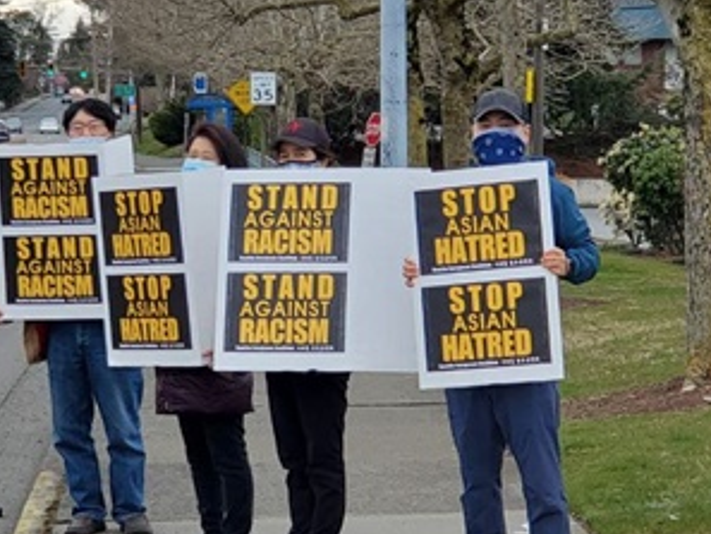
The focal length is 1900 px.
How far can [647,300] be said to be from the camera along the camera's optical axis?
66.6 ft

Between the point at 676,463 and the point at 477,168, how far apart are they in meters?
3.61

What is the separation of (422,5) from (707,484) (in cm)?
1265

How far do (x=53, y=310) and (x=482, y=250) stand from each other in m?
2.34

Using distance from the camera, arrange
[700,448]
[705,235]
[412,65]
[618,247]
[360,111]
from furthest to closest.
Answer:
[360,111], [618,247], [412,65], [705,235], [700,448]

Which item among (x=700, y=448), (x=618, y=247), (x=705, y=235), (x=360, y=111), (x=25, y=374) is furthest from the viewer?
(x=360, y=111)

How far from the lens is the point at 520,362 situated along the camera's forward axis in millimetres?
6907

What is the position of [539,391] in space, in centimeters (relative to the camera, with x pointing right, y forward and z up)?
(67, 699, -45)

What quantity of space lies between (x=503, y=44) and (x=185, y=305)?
35.2 ft

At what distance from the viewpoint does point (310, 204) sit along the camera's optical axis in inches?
292

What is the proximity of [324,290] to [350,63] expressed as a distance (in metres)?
39.3

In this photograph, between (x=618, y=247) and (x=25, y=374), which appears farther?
(x=618, y=247)

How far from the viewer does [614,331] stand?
17270 millimetres

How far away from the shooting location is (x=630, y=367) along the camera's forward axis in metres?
14.7

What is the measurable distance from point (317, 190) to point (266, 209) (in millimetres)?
220

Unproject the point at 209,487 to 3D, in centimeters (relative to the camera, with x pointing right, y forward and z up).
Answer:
(-61, 795, -93)

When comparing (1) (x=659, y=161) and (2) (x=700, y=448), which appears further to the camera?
(1) (x=659, y=161)

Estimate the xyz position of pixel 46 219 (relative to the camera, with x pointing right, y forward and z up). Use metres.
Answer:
(-1.40, 8.58, 0.22)

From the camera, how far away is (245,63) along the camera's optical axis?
44874 millimetres

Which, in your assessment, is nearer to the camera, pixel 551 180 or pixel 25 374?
pixel 551 180

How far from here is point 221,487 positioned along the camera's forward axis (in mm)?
8038

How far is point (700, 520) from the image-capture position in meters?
8.65

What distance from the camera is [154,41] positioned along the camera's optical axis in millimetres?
48285
